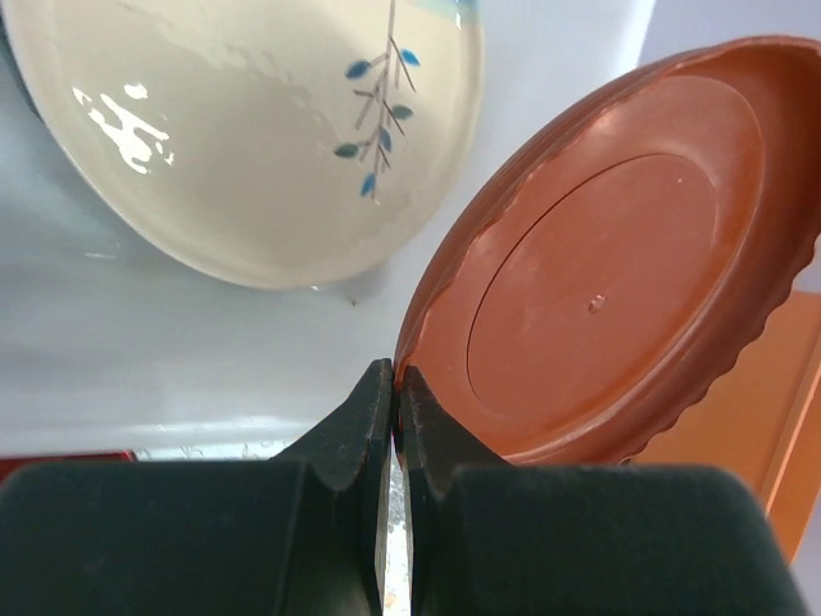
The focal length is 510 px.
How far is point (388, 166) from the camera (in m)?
0.253
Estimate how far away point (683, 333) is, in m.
0.213
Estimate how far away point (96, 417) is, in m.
0.143
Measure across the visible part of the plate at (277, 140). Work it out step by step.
Actual span ≈ 19.2 cm
Edge pixels: (60, 144), (470, 144)
Span in pixels = 470 − 60 = 410 px
